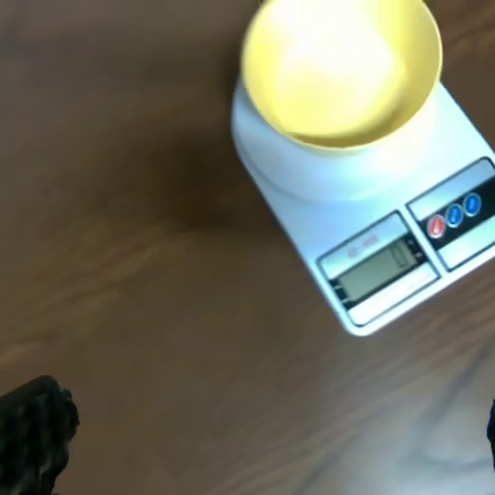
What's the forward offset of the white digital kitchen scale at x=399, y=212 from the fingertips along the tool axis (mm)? approximately 216 millimeters
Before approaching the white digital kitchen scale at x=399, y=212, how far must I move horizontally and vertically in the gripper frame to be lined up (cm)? right by 7.9 centimeters, down by 4.1 centimeters
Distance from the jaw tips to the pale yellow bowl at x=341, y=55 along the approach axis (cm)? approximately 25.6 centimeters
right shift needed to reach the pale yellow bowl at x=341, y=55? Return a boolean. true
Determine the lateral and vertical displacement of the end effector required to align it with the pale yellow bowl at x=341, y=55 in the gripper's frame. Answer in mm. right by 39 millimeters, up by 56 millimeters
